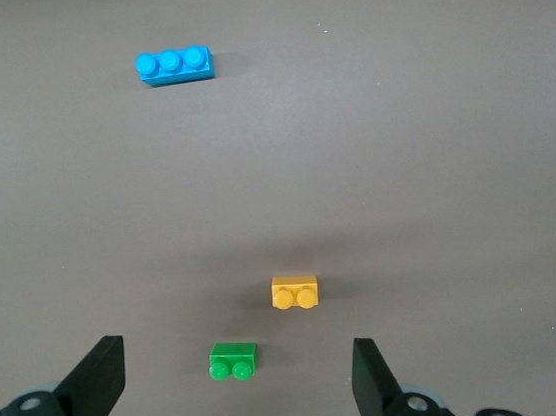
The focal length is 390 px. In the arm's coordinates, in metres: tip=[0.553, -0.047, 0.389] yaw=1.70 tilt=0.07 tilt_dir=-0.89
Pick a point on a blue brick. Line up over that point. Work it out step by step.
Blue brick: pixel (168, 66)
Where the gripper would land: (275, 208)
Gap right in the image ~ -0.128 m
Gap up in the image ~ 0.192 m
Image right, in the arm's axes = (cos(yaw), sin(yaw)) = (cos(1.70), sin(1.70)) = (-0.129, 0.992)
Image up, in the arm's axes = (-sin(yaw), cos(yaw)) = (-0.992, -0.129)
Move = gap right * image right + gap up * image up = -0.128 * (-0.129, 0.992) + 0.192 * (-0.992, -0.129) = (-0.174, -0.152) m
New position = tip + move = (0.553, -0.047) + (-0.174, -0.152) = (0.379, -0.199) m
Distance to move = sqrt((-0.174)**2 + (-0.152)**2) = 0.231 m
Lined up before moving (within 0.02 m)? 0.231 >= 0.02, so no
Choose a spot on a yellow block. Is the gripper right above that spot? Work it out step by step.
Yellow block: pixel (292, 290)
Where the gripper would land: (275, 208)
Gap right in the image ~ 0.023 m
Gap up in the image ~ -0.111 m
Image right, in the arm's axes = (cos(yaw), sin(yaw)) = (cos(1.70), sin(1.70)) = (-0.129, 0.992)
Image up, in the arm's axes = (-sin(yaw), cos(yaw)) = (-0.992, -0.129)
Move = gap right * image right + gap up * image up = 0.023 * (-0.129, 0.992) + (-0.111) * (-0.992, -0.129) = (0.107, 0.037) m
New position = tip + move = (0.553, -0.047) + (0.107, 0.037) = (0.660, -0.010) m
Distance to move = sqrt(0.107**2 + 0.037**2) = 0.113 m
Lined up (within 0.02 m)? 0.113 >= 0.02, so no
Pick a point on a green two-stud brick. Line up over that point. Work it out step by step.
Green two-stud brick: pixel (231, 358)
Where the gripper would land: (275, 208)
Gap right in the image ~ -0.063 m
Gap up in the image ~ -0.206 m
Image right, in the arm's axes = (cos(yaw), sin(yaw)) = (cos(1.70), sin(1.70)) = (-0.129, 0.992)
Image up, in the arm's axes = (-sin(yaw), cos(yaw)) = (-0.992, -0.129)
Move = gap right * image right + gap up * image up = -0.063 * (-0.129, 0.992) + (-0.206) * (-0.992, -0.129) = (0.212, -0.036) m
New position = tip + move = (0.553, -0.047) + (0.212, -0.036) = (0.765, -0.083) m
Distance to move = sqrt(0.212**2 + (-0.036)**2) = 0.215 m
Lined up before moving (within 0.02 m)? 0.215 >= 0.02, so no
